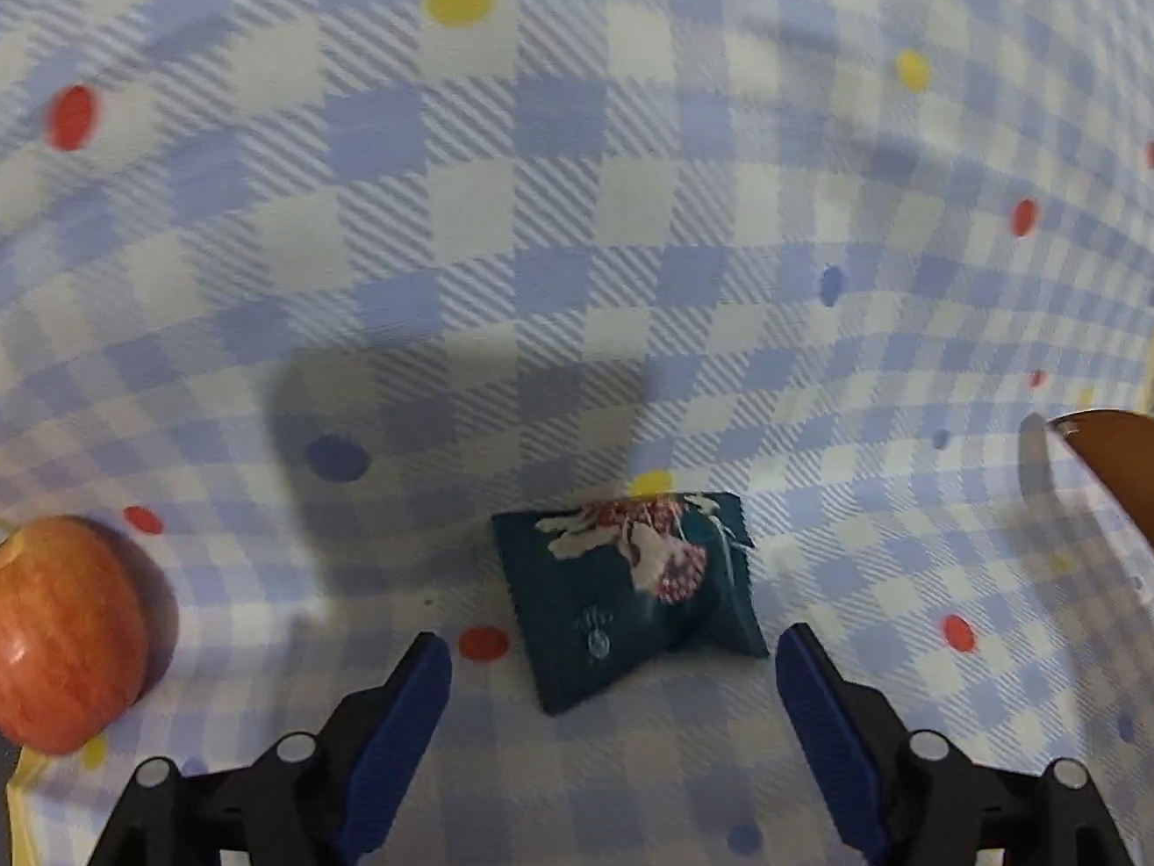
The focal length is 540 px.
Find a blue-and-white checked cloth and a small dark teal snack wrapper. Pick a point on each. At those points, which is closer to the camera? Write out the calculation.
Blue-and-white checked cloth: at (469, 218), depth ≈ 8.4 cm
Small dark teal snack wrapper: at (620, 583), depth ≈ 14.6 cm
Comparison: 8.4 < 14.6
Closer to the camera: blue-and-white checked cloth
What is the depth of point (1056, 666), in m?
0.144
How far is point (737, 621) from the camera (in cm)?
15.1
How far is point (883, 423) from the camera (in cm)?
17.9
